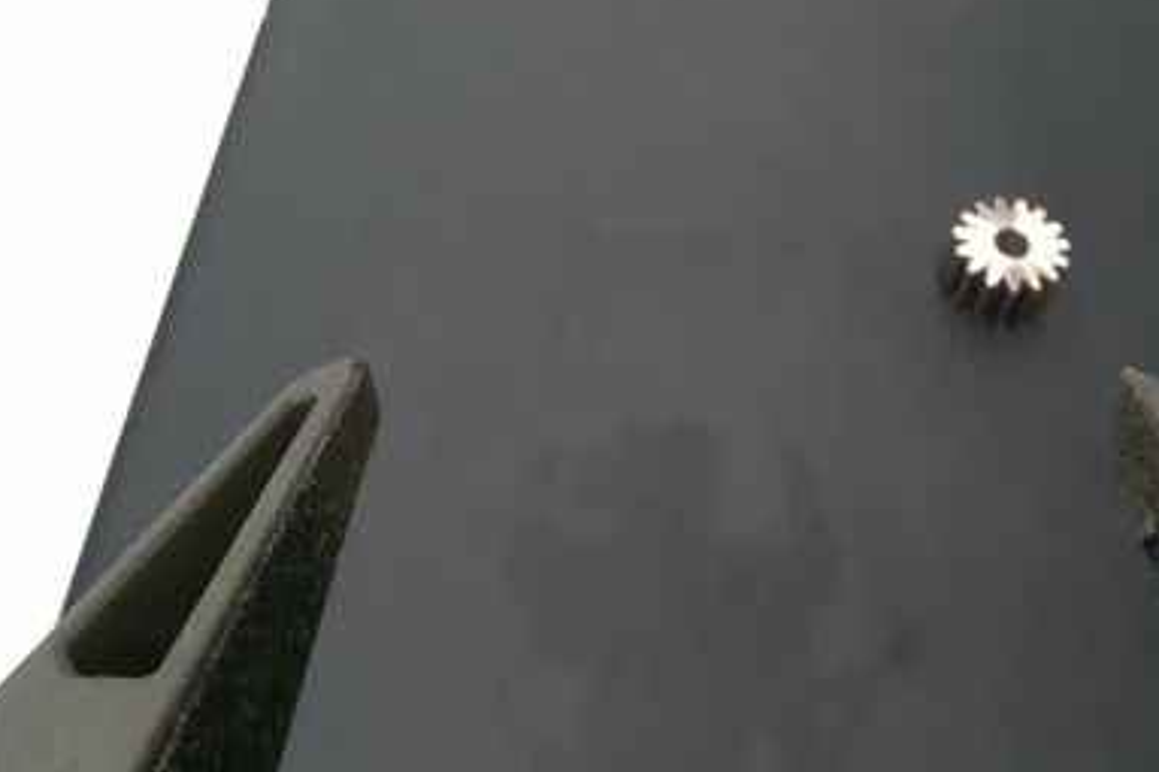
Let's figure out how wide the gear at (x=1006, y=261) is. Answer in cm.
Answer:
4.6 centimetres.
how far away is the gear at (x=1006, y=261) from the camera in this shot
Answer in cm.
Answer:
42.1 centimetres.
